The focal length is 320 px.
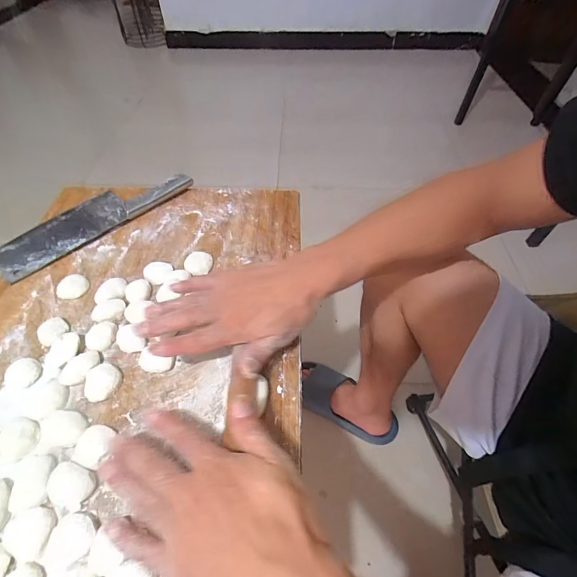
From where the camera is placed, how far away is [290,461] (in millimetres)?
238

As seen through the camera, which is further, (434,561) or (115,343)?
(434,561)

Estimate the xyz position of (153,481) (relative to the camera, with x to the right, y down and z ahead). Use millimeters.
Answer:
(-102, 146, 241)

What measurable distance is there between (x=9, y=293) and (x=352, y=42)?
2.672 meters

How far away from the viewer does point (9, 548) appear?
24.8 cm

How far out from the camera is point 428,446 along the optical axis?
72.0cm

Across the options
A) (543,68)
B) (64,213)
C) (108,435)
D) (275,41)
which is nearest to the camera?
(108,435)

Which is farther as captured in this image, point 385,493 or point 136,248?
point 385,493

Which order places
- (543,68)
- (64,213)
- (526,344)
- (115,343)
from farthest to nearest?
(543,68) > (64,213) > (526,344) > (115,343)

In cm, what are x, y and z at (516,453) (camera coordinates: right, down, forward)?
(29.1, 21.0, 40.6)

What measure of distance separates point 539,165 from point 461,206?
0.068 metres

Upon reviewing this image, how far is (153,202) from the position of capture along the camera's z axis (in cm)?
49.8

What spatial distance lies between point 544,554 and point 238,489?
379 millimetres

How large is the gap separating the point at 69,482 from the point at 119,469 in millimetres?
66

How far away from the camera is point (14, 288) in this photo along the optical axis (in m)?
0.408

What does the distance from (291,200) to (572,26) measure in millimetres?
1655

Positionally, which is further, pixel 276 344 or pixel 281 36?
pixel 281 36

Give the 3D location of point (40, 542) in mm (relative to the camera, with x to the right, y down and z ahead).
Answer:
(-195, 199, 250)

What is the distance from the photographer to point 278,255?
0.450 m

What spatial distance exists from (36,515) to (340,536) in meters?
0.571

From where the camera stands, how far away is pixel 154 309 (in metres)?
0.317

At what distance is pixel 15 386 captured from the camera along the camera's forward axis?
330mm

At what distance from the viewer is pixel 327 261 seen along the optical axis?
333 mm
